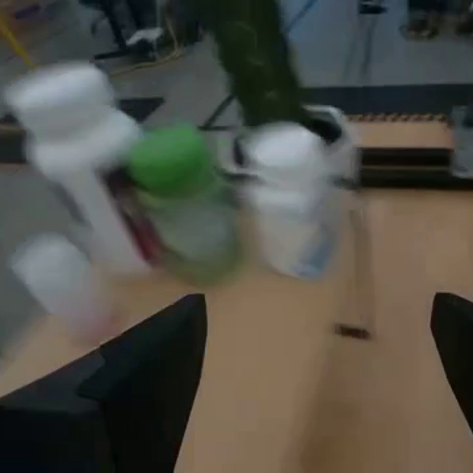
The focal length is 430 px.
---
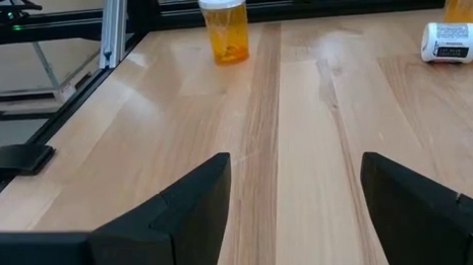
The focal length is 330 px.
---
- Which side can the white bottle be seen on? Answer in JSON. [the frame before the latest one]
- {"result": "left"}
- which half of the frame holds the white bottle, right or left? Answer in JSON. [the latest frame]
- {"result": "right"}
